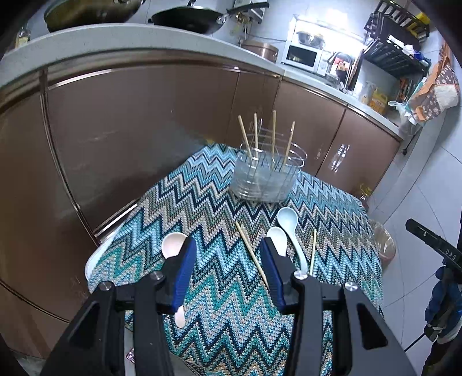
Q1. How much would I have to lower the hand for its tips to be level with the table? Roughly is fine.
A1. The tips are 16 cm up.

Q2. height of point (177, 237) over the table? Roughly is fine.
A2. Its height is 2 cm.

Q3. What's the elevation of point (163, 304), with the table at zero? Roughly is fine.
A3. It's 19 cm up.

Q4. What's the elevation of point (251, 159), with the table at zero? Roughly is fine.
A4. Its height is 10 cm.

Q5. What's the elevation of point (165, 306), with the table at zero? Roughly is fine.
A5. It's 19 cm up.

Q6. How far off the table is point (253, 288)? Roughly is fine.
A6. It's 0 cm up.

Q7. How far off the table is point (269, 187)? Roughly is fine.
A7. Its height is 5 cm.

